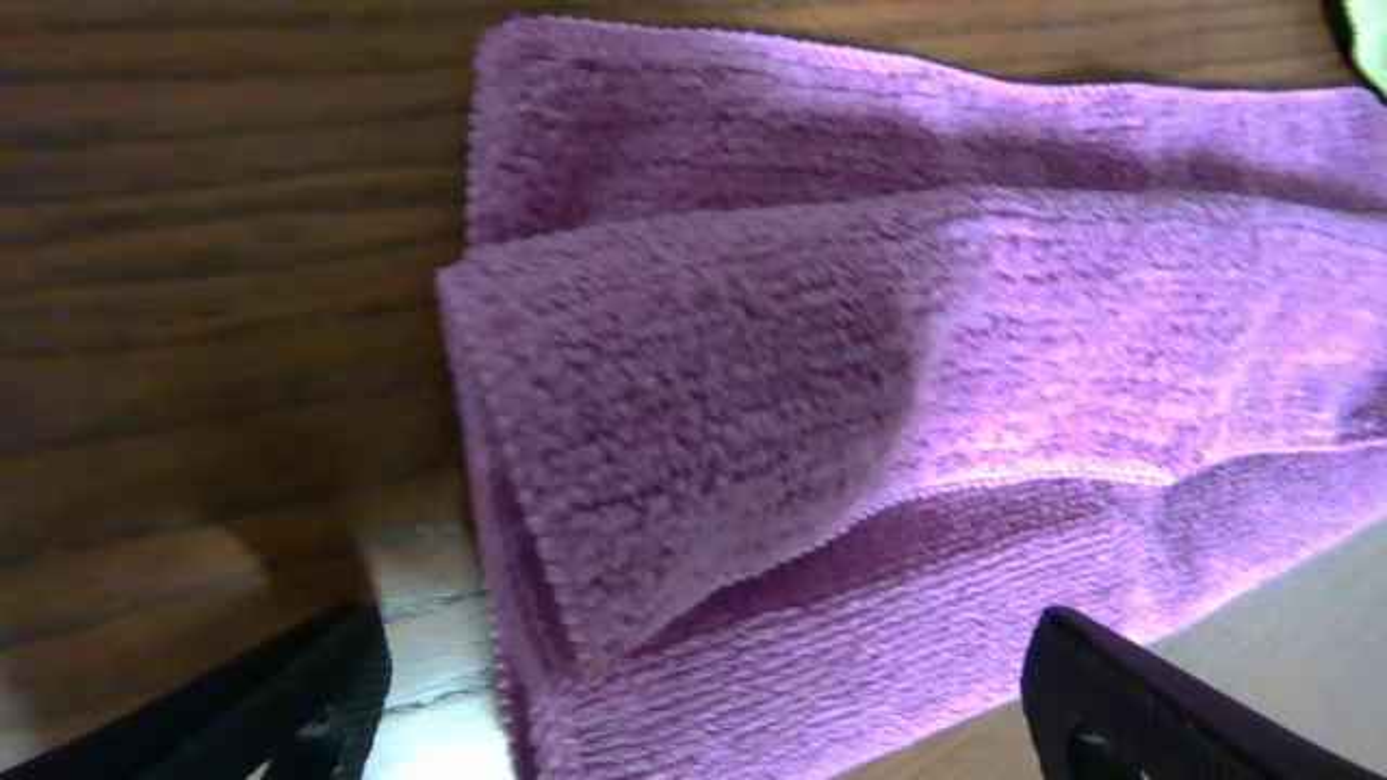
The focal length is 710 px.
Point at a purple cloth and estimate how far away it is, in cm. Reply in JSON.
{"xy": [917, 328], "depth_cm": 10.2}
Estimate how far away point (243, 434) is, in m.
0.095
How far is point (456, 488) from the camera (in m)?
0.108
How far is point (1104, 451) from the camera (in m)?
0.144
